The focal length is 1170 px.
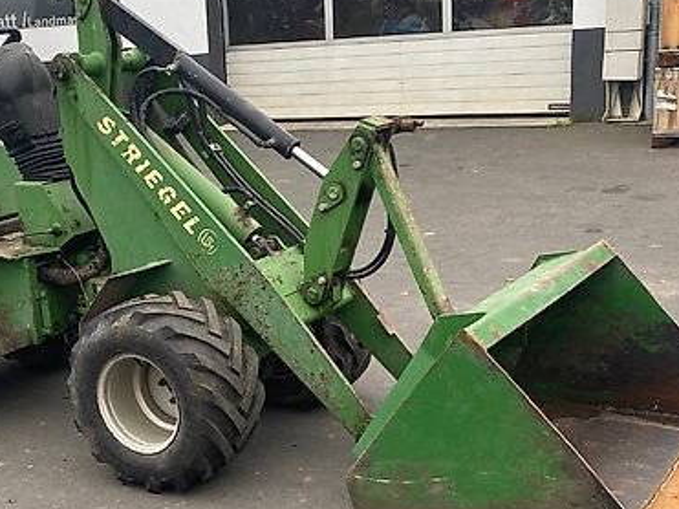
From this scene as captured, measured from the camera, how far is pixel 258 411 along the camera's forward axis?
4.25m

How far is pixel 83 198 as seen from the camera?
467 cm

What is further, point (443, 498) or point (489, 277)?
point (489, 277)

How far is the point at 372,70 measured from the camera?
14948 millimetres

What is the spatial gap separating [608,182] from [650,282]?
11.1 feet

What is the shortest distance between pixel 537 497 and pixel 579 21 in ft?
35.7

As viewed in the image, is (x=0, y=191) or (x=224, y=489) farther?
(x=0, y=191)

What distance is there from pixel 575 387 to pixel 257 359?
1.29 m

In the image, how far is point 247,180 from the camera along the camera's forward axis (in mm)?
5101

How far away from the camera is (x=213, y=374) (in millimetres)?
4097

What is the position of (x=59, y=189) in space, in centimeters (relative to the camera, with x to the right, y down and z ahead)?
(-118, -28, 489)

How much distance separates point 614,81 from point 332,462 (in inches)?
389

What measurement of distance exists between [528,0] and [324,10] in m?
2.57

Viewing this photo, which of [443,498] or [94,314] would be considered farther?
[94,314]

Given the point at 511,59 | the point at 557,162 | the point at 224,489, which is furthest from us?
the point at 511,59

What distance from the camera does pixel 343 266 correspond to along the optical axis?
4404 mm

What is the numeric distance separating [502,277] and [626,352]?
290 centimetres

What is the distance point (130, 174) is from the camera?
448 centimetres

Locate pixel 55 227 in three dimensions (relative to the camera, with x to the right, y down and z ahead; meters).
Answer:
(-1.18, -0.11, 4.82)

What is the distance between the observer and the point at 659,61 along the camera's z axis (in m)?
11.6

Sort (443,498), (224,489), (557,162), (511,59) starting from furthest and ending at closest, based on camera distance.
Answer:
(511,59) > (557,162) > (224,489) > (443,498)

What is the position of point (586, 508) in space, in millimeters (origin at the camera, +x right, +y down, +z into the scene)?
(714, 740, 3470)

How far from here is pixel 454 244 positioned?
852 centimetres
